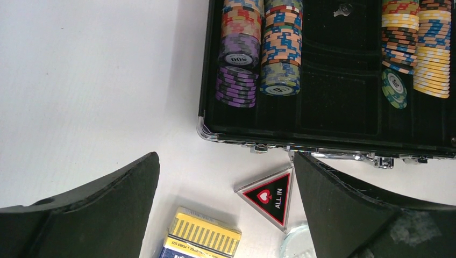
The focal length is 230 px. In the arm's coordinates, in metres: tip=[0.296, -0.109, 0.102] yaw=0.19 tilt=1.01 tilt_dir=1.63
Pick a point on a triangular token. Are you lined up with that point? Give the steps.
Triangular token: pixel (266, 193)
Where the gripper would land if it went straight down: (209, 157)
Offset right in the image: about 0.061 m
Offset up in the image: about -0.038 m
Image right, in the arm's axes = (cos(yaw), sin(yaw)) = (cos(0.19), sin(0.19)) = (0.982, 0.189)
Image up, in the arm's axes = (-sin(yaw), cos(yaw)) = (-0.189, 0.982)
Move = offset right * image right + offset up * image up = 0.061 * (0.982, 0.189) + (-0.038) * (-0.189, 0.982) = (0.067, -0.026) m
Goal = tip + move = (0.296, -0.109) + (0.067, -0.026) = (0.363, -0.135) m
Length of the move = sqrt(0.067^2 + (-0.026)^2) = 0.072 m
Lined up (within 0.02 m)? 0.072 >= 0.02, so no
